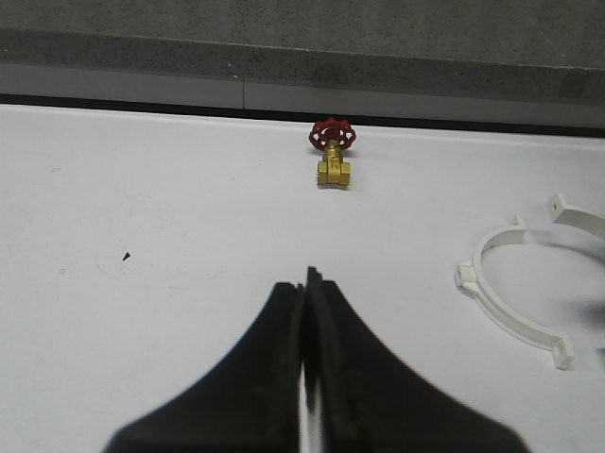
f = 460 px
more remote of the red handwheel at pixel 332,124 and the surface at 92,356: The red handwheel at pixel 332,124.
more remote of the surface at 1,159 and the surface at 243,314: The surface at 1,159.
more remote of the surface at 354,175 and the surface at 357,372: The surface at 354,175.
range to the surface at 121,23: 524 mm.
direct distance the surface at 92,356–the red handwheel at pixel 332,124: 318 mm.
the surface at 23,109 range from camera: 557 mm.
